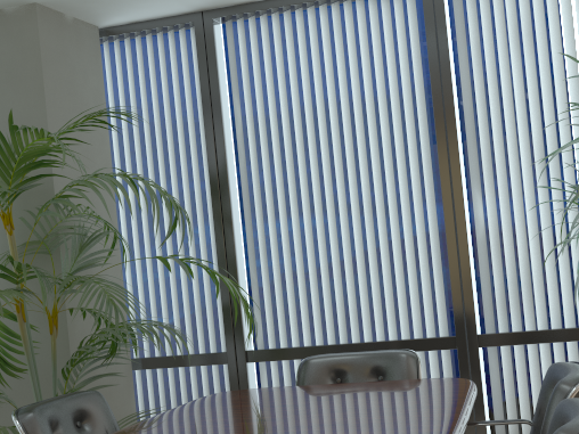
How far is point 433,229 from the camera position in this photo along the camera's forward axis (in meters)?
6.33

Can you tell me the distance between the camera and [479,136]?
6.30 meters

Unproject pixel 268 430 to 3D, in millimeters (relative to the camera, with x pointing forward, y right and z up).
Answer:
(3763, -79, -803)

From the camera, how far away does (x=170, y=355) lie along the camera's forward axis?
677cm

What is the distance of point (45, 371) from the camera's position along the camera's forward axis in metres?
6.05

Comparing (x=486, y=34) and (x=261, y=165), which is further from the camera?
(x=261, y=165)

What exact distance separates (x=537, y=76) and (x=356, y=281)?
1717mm

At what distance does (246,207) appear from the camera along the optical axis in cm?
669

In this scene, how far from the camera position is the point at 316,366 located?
202 inches

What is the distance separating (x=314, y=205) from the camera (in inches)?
260

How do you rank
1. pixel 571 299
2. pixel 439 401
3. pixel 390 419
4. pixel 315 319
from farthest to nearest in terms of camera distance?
pixel 315 319
pixel 571 299
pixel 439 401
pixel 390 419

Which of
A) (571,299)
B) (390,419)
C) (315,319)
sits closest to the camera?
(390,419)

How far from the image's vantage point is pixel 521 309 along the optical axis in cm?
622

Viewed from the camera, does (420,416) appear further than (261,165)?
No

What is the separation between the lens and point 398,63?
6.45 m

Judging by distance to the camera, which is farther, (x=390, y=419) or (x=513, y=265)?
(x=513, y=265)

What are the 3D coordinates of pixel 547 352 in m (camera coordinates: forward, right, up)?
(6.12, 1.58, -0.83)

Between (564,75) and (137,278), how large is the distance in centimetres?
312

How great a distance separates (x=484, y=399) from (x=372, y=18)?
2.51 meters

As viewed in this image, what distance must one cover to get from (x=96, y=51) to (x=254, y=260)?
175 centimetres

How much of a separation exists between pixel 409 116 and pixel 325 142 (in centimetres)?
57

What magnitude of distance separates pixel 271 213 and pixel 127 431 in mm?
2777

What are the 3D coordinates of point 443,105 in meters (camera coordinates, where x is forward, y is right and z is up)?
(6.24, 0.96, 0.69)
